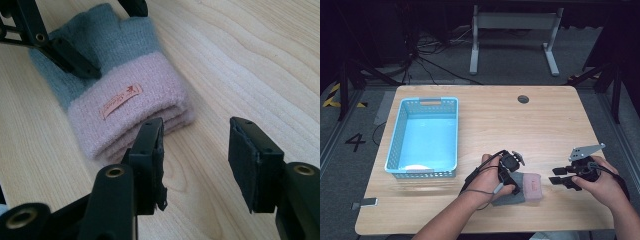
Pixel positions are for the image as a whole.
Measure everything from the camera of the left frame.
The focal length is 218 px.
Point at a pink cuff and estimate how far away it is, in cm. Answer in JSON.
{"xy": [132, 107], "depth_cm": 14.1}
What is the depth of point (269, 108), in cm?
15.6
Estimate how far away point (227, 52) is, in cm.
18.0
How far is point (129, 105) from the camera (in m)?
0.142
